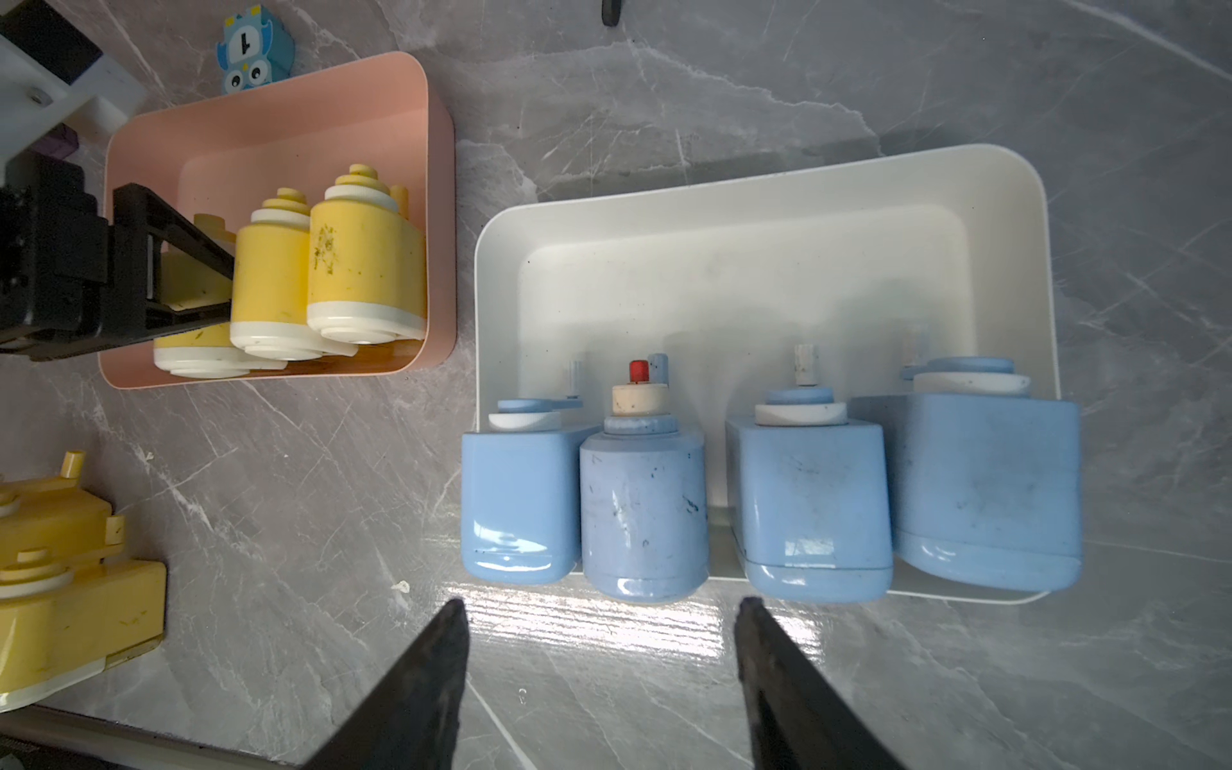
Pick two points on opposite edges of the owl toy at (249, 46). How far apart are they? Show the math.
Real size ≈ 5.8 cm
Endpoints: (217, 56), (290, 36)
Size in the image = √((290 - 217)² + (56 - 36)²) = 76 px
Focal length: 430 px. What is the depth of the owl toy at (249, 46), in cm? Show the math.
Distance from the camera = focal length · real size / size in the image = 430 · 5.8 / 76 = 32.8 cm
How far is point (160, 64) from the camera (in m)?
0.370
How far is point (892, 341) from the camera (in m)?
0.231
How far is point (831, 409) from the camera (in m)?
0.168
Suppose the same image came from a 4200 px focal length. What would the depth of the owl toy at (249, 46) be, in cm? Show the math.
Distance from the camera = focal length · real size / size in the image = 4200 · 5.8 / 76 = 320.5 cm
